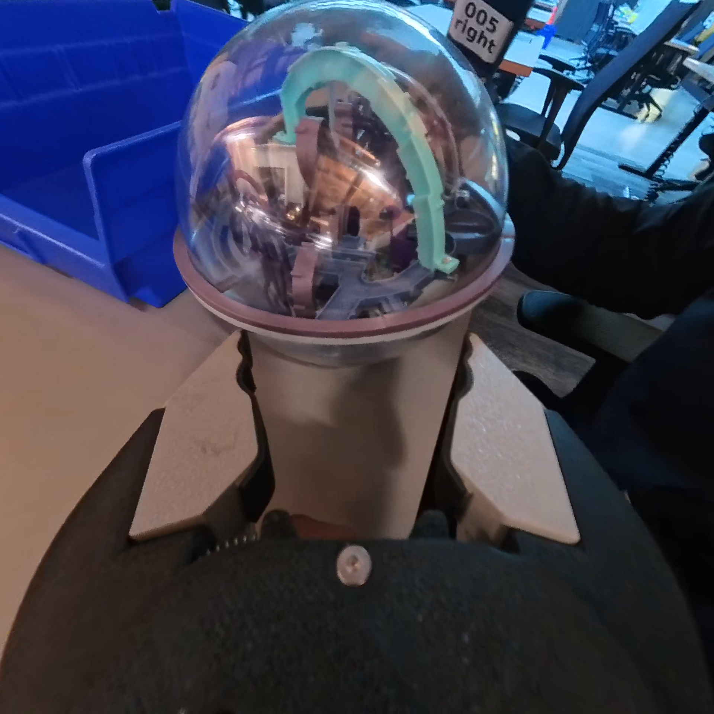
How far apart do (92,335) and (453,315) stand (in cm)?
21.7

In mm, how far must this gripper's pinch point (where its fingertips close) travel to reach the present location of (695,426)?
215

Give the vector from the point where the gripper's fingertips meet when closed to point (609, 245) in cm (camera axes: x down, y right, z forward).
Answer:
(-9.9, 26.0, 15.5)

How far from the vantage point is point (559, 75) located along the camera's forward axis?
1.36m

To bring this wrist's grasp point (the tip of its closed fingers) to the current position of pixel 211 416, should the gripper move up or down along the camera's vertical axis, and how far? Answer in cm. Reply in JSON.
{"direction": "down", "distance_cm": 3.2}

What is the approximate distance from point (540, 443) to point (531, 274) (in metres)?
0.36

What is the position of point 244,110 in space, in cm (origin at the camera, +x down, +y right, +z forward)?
(-8.1, -3.7, 9.8)

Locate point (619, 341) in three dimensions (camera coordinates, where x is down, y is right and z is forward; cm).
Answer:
(-1.9, 32.3, 36.8)

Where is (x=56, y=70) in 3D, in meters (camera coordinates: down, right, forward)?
(-0.236, -0.248, 0.247)

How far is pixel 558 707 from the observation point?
0.04 meters

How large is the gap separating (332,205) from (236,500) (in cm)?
8.7

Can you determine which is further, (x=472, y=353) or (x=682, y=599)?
(x=472, y=353)

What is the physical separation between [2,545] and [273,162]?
0.624ft

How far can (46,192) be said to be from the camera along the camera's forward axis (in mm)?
255

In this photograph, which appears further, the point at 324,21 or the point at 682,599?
the point at 324,21

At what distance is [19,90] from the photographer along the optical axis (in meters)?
0.23

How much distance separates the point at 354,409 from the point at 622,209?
0.35 m

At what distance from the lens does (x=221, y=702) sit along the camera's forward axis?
3.8 cm

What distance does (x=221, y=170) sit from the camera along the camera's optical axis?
101 millimetres

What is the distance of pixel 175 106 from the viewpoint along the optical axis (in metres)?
0.34

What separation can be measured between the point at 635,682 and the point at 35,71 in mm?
442

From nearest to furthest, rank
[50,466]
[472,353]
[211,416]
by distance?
1. [211,416]
2. [472,353]
3. [50,466]

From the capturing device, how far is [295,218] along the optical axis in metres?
0.10

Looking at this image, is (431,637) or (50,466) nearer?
(431,637)

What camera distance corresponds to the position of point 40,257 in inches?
7.01

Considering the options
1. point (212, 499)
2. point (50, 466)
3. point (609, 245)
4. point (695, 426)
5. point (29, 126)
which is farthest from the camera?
point (609, 245)

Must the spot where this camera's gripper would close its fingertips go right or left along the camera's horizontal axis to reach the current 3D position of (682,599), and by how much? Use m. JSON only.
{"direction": "right", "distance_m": 0.054}
